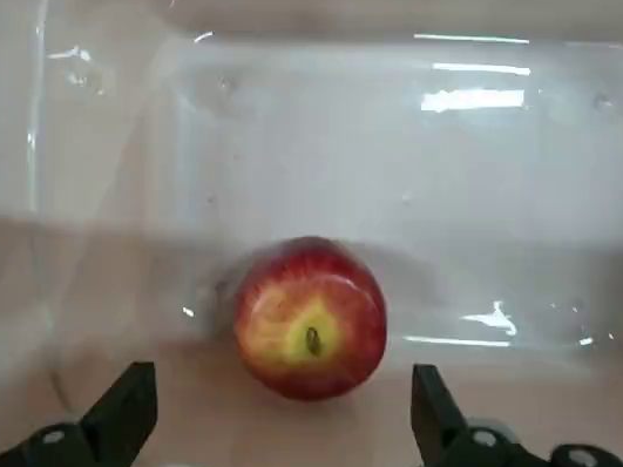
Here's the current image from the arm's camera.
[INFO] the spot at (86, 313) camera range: 24.1 centimeters
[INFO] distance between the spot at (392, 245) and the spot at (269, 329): 9.1 centimeters
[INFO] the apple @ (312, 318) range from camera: 20.2 centimeters
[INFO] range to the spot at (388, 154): 25.1 centimeters
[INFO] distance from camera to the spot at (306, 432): 21.3 centimeters
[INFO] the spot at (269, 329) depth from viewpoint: 20.5 centimeters
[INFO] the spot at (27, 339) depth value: 20.8 centimeters
